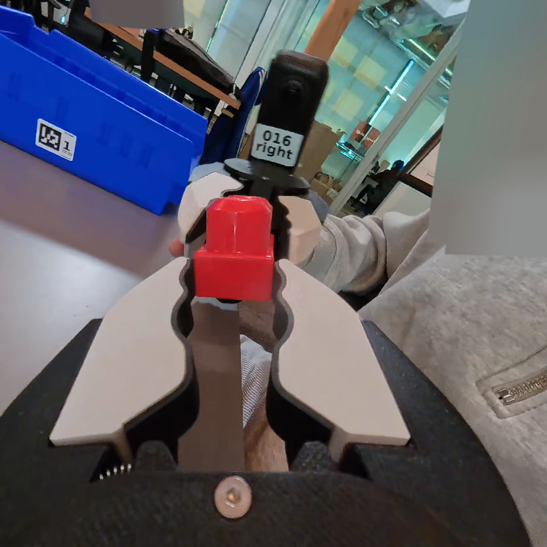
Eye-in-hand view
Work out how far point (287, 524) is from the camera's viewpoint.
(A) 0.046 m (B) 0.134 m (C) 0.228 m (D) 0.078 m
A
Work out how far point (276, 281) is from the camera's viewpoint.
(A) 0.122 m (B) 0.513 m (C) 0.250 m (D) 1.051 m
A
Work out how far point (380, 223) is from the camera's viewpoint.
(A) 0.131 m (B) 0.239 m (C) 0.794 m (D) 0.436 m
D
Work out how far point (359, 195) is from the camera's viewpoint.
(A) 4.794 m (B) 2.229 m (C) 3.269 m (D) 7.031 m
A
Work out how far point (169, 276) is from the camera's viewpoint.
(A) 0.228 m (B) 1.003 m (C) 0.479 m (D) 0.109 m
D
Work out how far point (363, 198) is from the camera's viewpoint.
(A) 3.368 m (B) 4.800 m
B
